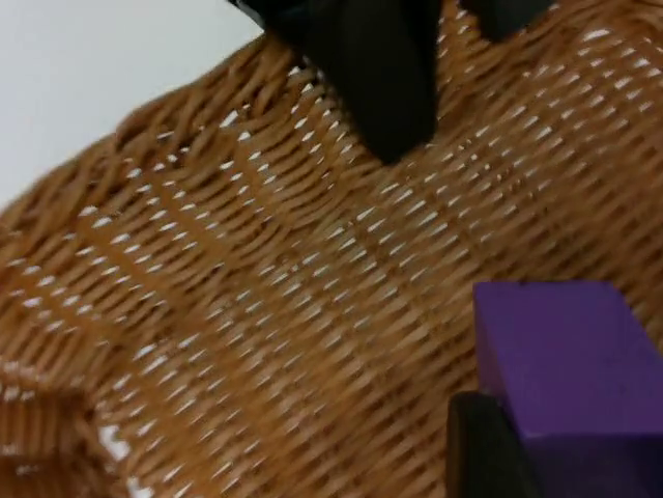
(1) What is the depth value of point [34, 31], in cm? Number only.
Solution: 40.4
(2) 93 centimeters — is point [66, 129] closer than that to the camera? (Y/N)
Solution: Y
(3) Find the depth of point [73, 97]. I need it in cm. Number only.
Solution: 39.4
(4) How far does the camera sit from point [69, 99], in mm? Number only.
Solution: 396
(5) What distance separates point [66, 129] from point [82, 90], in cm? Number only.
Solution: 2.5
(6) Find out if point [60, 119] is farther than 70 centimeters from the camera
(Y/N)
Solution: N
